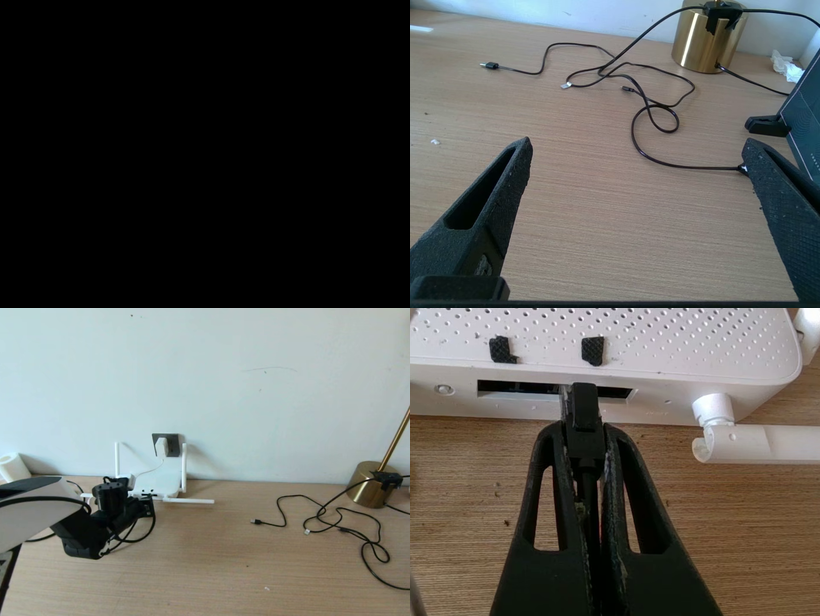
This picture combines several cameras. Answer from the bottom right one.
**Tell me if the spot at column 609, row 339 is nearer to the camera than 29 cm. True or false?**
true

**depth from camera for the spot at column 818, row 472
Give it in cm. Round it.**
18 cm

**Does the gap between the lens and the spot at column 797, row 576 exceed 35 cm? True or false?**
false

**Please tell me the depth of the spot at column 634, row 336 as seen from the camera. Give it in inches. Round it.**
5 in

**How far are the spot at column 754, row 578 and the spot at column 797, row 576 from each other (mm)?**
17 mm

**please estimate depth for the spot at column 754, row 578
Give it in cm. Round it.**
15 cm

